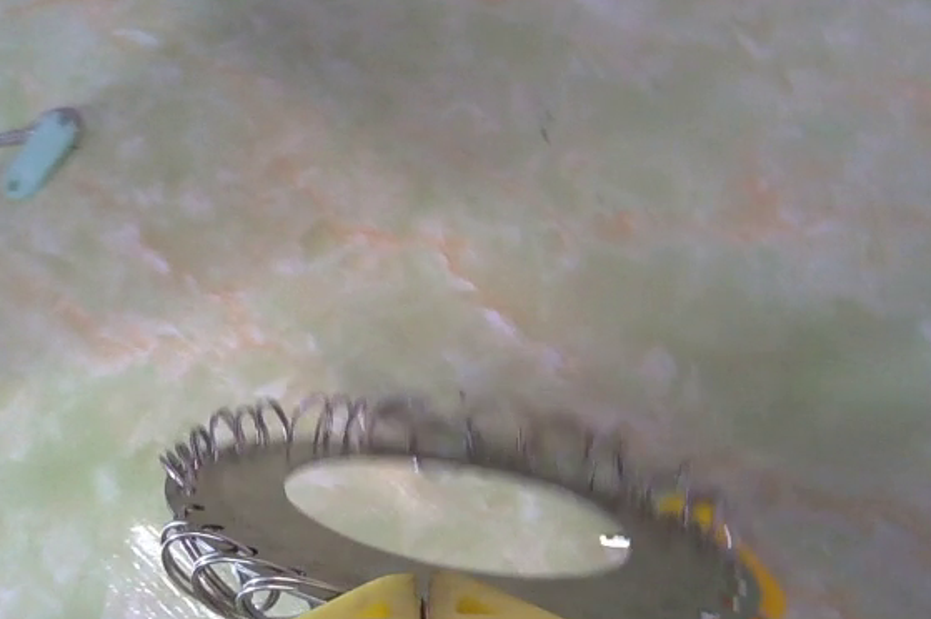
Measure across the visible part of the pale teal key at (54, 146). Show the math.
Real size: about 4.2 cm
Edges: (6, 168), (81, 135)
Apparent size = sqrt((81 - 6)^2 + (168 - 135)^2) = 82 px
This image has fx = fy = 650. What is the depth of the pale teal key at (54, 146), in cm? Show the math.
Depth = focal length * real size / apparent size = 650 * 4.2 / 82 = 33.3 cm
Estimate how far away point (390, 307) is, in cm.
25.6
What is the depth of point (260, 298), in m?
0.269
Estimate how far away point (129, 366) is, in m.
0.274
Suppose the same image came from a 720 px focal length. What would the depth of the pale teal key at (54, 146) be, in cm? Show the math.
Depth = focal length * real size / apparent size = 720 * 4.2 / 82 = 36.9 cm
